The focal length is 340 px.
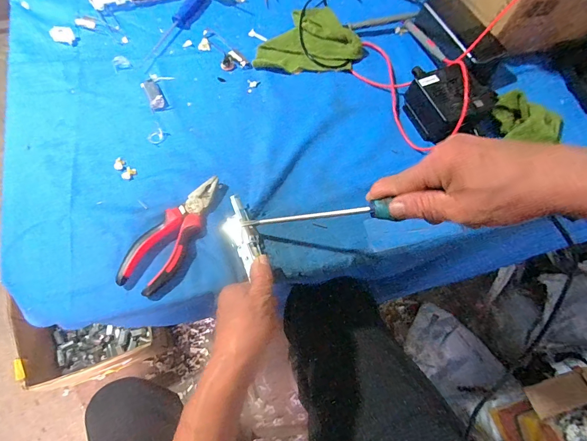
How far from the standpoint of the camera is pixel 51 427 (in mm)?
825

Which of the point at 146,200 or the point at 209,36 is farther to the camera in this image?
the point at 209,36

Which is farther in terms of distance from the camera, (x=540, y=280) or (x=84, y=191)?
(x=540, y=280)

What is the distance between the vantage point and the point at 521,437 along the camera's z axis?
0.825 meters

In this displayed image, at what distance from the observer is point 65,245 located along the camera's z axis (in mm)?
380

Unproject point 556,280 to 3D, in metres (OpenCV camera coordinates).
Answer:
(0.629, 0.149, 0.908)

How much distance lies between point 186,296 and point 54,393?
77.7 centimetres

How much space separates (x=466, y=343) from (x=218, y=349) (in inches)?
35.00

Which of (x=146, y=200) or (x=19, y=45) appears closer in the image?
(x=146, y=200)

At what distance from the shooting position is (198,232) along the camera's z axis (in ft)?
1.293

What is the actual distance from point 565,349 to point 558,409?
7.88 inches

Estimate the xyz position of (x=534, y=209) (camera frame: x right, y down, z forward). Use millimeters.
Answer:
(157, -7, 247)

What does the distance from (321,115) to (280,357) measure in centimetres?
69.0

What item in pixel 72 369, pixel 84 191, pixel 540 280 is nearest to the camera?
pixel 84 191

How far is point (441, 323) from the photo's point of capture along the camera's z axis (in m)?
0.992

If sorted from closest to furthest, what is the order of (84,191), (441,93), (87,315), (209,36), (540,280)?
(87,315)
(84,191)
(441,93)
(209,36)
(540,280)

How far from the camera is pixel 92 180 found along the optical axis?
41.4cm

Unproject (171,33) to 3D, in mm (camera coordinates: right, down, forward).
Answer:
(-191, -287, 523)

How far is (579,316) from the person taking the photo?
88.9 centimetres

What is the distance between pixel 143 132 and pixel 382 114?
323 millimetres

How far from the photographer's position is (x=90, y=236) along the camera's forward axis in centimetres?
38.6

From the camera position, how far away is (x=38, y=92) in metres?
0.464

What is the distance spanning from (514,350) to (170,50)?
40.91 inches
